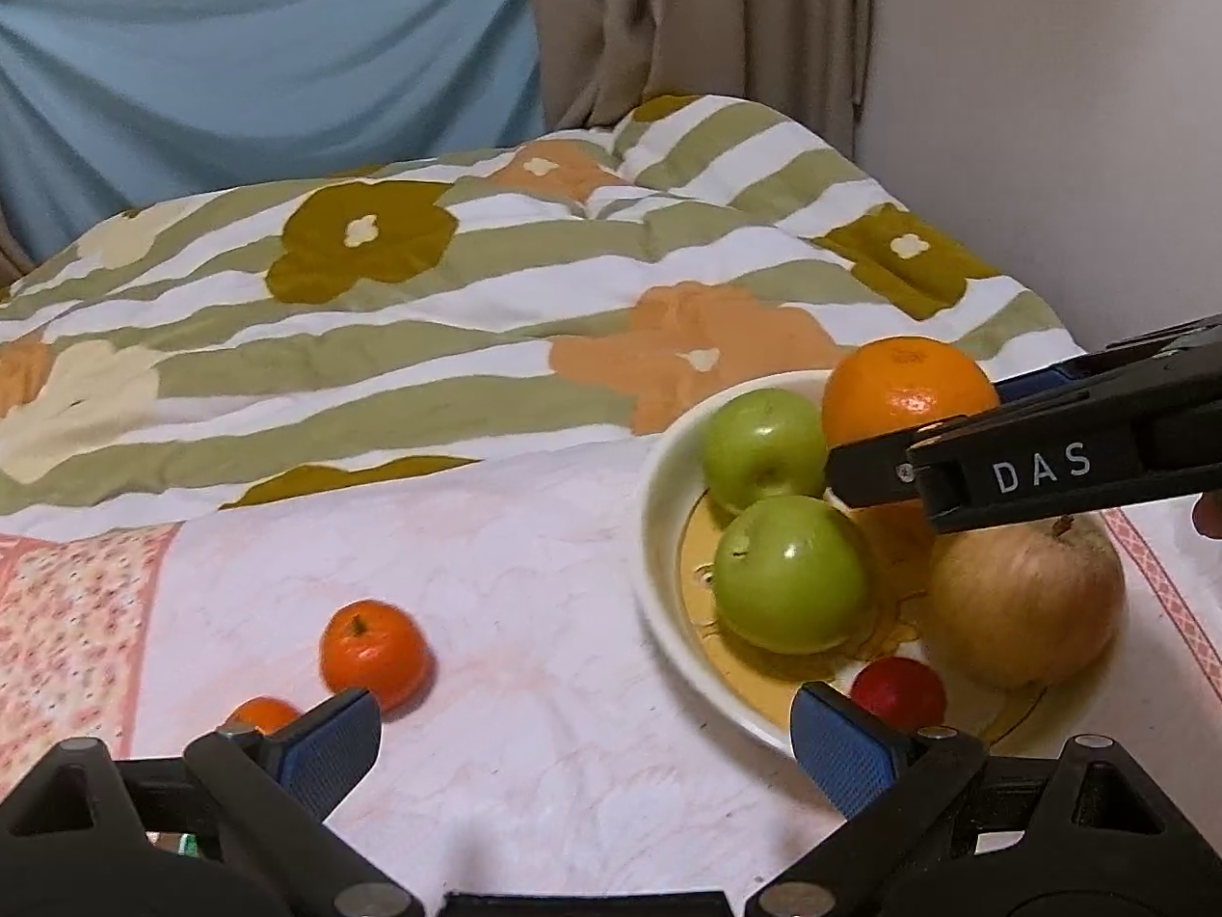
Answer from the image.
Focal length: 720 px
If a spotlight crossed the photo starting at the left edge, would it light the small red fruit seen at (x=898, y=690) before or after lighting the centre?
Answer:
after
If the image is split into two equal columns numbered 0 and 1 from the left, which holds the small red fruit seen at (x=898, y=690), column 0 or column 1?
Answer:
column 1
